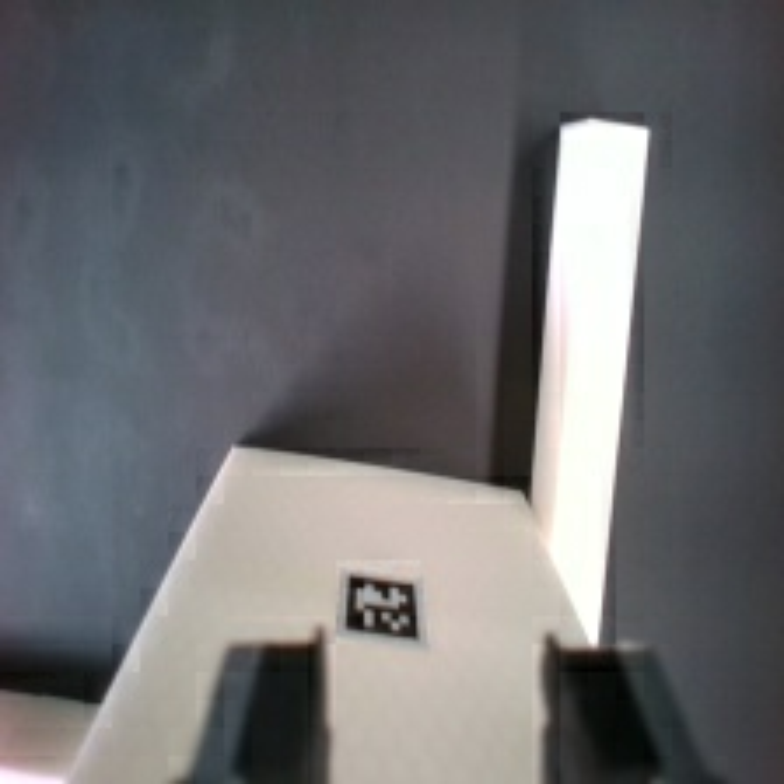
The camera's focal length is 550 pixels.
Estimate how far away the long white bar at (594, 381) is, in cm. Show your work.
Physical size ≈ 3.2 cm
Opposite edges: (541, 376), (625, 384)
Size in pixels = √((625 - 541)² + (384 - 376)²) = 84 px
Depth = focal length × physical size / size in pixels = 550 × 3.2 / 84 = 21.0 cm
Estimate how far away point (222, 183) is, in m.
0.212
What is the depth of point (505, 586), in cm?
17.5
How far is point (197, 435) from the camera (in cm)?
22.3
